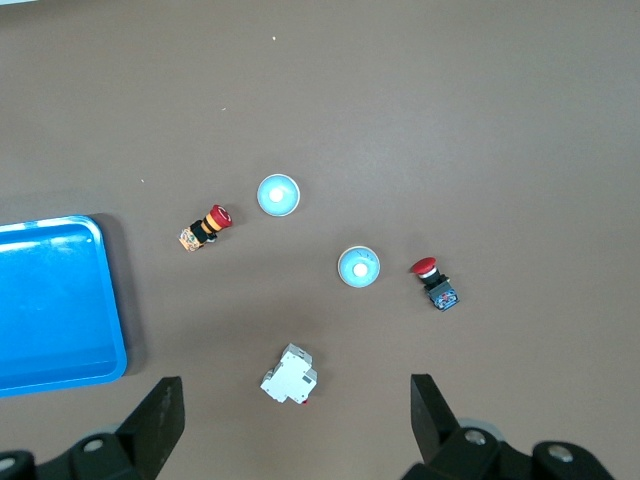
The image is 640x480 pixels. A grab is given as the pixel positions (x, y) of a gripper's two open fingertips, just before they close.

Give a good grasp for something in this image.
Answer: [[276, 222], [282, 168]]

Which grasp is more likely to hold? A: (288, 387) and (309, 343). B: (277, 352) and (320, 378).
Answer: B

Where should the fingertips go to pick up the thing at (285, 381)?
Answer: [[271, 359], [316, 387]]

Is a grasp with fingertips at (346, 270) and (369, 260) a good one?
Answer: No

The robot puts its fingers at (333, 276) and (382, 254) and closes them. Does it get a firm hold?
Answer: Yes

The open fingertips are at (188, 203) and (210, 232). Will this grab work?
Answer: No

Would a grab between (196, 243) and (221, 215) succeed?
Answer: No

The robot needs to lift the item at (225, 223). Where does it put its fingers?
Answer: [[196, 214], [221, 244]]

